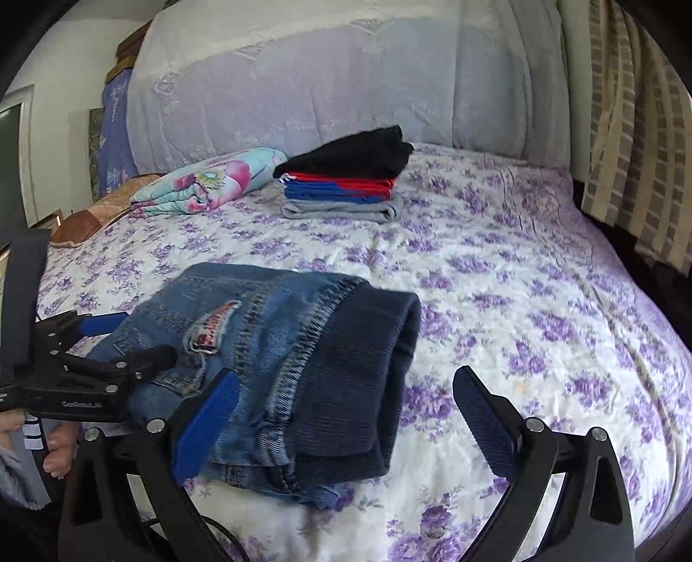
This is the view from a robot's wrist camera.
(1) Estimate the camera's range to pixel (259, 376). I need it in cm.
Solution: 12.0 cm
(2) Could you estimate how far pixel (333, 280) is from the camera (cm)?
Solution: 16.7 cm
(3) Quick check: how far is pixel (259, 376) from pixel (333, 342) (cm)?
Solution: 4.1 cm
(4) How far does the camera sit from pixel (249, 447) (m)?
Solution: 0.097 m
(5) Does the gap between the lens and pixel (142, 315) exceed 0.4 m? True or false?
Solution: false
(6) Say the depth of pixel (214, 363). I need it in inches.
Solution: 5.2 in
